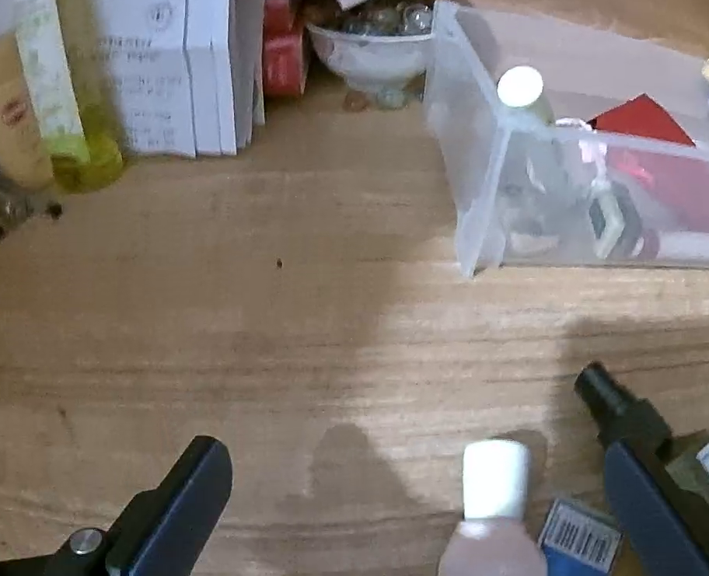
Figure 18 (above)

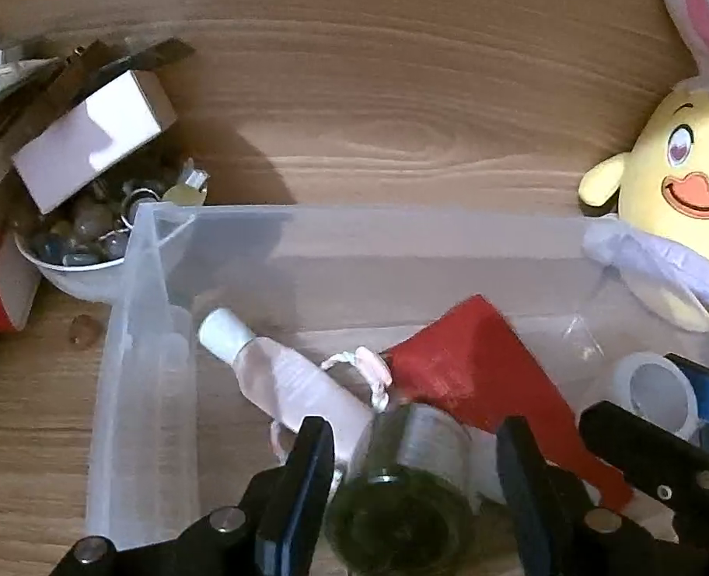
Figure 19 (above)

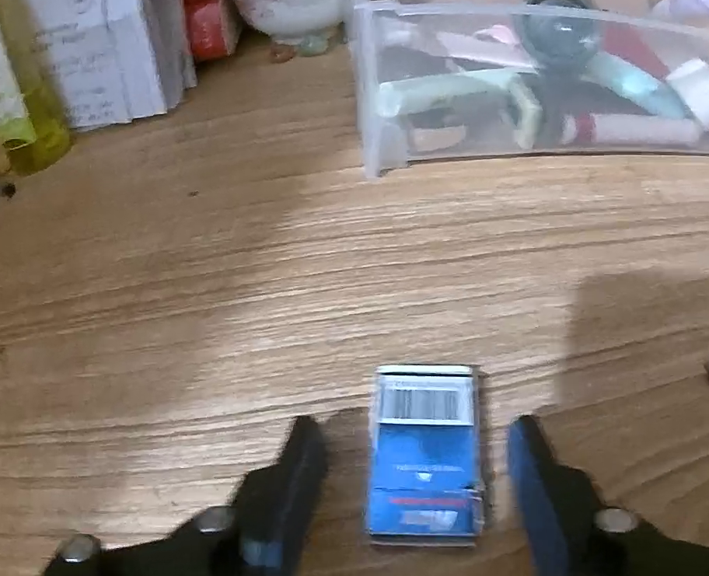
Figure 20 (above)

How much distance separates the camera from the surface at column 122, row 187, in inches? 8.9
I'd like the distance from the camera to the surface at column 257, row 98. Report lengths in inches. 10.6
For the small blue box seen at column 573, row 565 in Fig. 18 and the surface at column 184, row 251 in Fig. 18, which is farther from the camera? surface at column 184, row 251 in Fig. 18
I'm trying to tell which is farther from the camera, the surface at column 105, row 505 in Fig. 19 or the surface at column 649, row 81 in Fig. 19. surface at column 649, row 81 in Fig. 19
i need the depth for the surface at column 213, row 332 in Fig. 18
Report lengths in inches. 7.4
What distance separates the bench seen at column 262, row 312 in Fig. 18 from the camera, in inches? 7.6
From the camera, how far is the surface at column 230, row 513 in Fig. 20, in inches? 3.1
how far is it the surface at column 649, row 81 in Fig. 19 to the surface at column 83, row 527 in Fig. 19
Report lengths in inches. 17.6
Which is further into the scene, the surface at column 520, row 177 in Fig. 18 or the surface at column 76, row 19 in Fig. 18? surface at column 76, row 19 in Fig. 18
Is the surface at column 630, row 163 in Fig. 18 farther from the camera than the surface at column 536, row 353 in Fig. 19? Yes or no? No
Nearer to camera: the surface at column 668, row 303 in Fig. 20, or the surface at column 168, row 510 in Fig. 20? surface at column 168, row 510 in Fig. 20
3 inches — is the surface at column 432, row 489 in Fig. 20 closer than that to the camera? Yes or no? No
